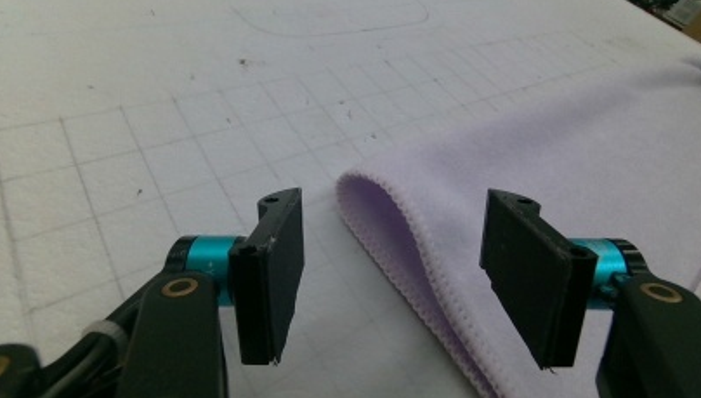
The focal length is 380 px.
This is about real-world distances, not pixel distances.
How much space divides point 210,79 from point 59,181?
0.076 meters

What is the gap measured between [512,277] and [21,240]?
13.4 cm

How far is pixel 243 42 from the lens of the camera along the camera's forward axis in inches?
7.80

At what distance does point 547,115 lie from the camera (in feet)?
0.692

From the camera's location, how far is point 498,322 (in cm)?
10.7

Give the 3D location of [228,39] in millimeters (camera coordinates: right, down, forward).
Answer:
(-64, -83, 197)

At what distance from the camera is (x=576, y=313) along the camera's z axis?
0.228ft

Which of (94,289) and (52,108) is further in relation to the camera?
(52,108)

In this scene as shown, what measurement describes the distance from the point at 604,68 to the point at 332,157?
26.7cm

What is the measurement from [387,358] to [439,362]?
17 mm

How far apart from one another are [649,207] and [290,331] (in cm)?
19.5

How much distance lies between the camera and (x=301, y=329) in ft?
0.368

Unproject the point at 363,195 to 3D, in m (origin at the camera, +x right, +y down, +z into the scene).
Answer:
(0.004, -0.001, 0.122)

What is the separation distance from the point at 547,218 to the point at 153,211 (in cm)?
16.0

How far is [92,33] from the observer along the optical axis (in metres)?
0.174

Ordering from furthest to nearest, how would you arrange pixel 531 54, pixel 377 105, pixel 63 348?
pixel 531 54, pixel 377 105, pixel 63 348

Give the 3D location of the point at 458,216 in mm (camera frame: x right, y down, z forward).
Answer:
(39, 6, 135)

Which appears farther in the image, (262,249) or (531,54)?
(531,54)

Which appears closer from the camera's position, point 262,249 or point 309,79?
point 262,249

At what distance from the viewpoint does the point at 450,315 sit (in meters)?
0.102

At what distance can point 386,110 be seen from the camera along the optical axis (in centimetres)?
19.1

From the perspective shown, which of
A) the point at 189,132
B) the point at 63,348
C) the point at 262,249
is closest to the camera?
the point at 262,249

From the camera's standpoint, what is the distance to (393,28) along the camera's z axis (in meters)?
0.249
